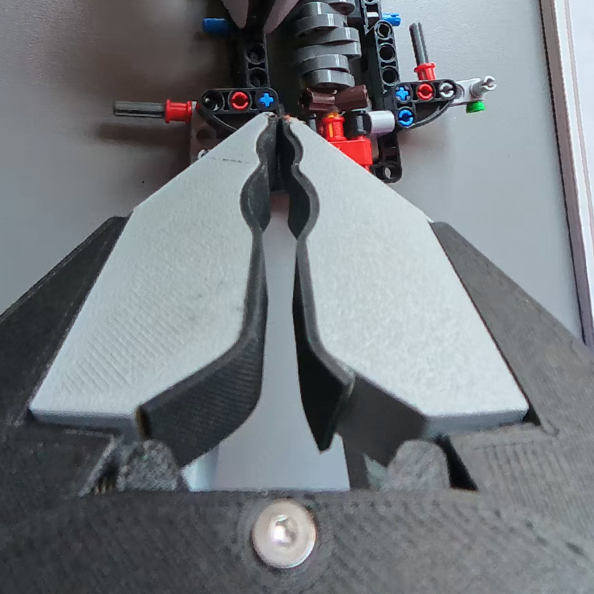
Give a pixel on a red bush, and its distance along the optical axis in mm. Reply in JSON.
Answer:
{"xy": [180, 111], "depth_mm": 150}

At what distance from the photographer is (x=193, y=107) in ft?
0.487

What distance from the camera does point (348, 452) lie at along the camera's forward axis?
200mm

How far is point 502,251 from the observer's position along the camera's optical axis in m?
0.213

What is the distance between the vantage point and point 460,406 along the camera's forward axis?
7.1 cm

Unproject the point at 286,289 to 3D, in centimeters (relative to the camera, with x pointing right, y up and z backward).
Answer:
(-0.4, 0.5, -18.7)

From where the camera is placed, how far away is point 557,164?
21.6 cm

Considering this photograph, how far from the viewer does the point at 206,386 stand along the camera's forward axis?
72 millimetres

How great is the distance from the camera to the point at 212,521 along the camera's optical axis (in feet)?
0.187

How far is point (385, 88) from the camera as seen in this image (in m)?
0.164
